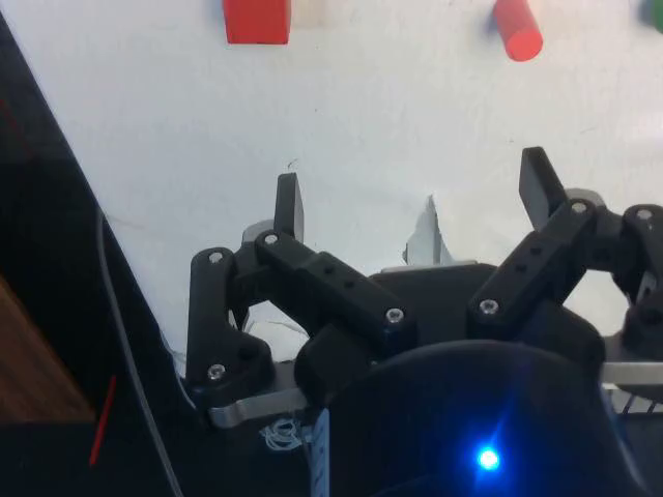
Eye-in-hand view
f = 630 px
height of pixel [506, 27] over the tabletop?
roughly 4.0 cm

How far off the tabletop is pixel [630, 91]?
roughly 0.0 cm

